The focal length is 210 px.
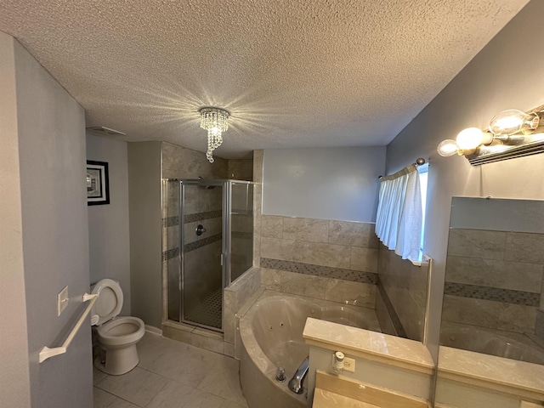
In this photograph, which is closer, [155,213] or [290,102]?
[290,102]

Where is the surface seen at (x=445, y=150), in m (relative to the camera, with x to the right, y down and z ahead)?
(0.70, -0.21, 0.85)

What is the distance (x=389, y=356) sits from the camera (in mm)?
1105

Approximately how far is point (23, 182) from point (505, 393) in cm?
203

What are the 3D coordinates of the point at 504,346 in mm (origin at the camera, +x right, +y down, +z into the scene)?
(853, 523, 777)

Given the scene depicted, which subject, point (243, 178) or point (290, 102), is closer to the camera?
point (290, 102)

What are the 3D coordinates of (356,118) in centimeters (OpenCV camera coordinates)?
(63, -64, 158)

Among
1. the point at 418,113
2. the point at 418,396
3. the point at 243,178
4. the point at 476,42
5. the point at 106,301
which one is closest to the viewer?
the point at 476,42

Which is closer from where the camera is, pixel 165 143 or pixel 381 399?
pixel 381 399

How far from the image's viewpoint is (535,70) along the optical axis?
1.96 feet

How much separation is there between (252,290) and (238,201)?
114 cm

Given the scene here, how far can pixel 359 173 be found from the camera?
256 centimetres

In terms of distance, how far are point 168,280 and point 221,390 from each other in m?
1.32

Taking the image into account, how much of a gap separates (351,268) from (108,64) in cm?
276

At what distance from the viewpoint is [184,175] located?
2803 millimetres

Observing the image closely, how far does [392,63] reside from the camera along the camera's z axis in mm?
897

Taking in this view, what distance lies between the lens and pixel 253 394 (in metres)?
1.74

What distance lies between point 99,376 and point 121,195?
1.81m

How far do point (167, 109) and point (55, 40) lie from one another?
2.18 ft

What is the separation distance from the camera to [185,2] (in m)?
0.62

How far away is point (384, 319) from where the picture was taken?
2.08m

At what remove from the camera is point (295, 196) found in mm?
2793

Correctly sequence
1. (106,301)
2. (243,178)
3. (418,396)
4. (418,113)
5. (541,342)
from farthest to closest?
1. (243,178)
2. (106,301)
3. (418,113)
4. (418,396)
5. (541,342)
